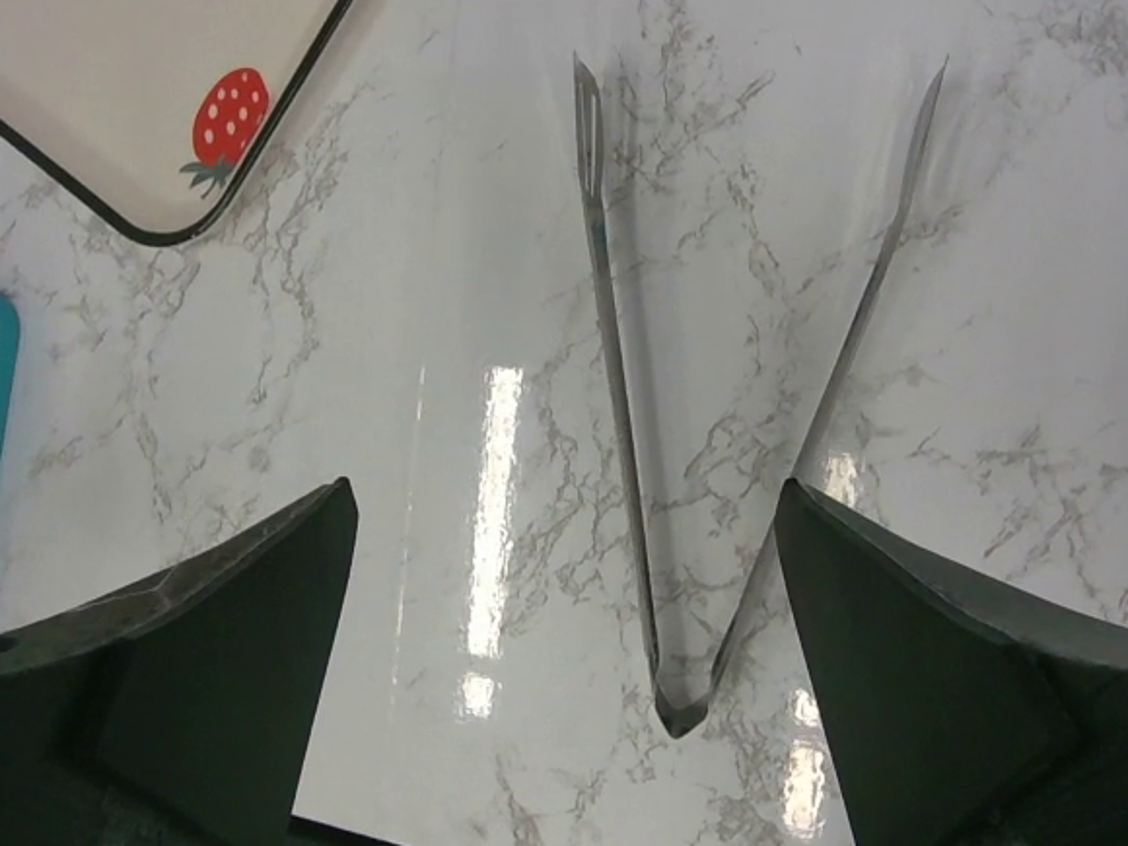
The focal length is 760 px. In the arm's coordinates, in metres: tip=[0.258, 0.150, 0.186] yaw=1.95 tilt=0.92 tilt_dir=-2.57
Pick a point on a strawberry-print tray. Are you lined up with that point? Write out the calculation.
Strawberry-print tray: at (137, 59)
Going straight down, the gripper lands at: (669, 456)
Gap right in the picture ≈ -0.264 m
Gap up in the picture ≈ 0.198 m
Picture right, in the arm's axes = (cos(yaw), sin(yaw)) = (cos(1.95), sin(1.95)) = (-0.370, 0.929)
Picture up, in the arm's axes = (-sin(yaw), cos(yaw)) = (-0.929, -0.370)
Move = gap right · picture right + gap up · picture up = -0.264 · (-0.370, 0.929) + 0.198 · (-0.929, -0.370) = (-0.086, -0.319) m
New position = tip + move = (0.258, 0.150) + (-0.086, -0.319) = (0.172, -0.169) m
Length of the move = √((-0.086)² + (-0.319)²) = 0.330 m
Lined up (within 0.02 m)? 0.330 ≥ 0.02, so no
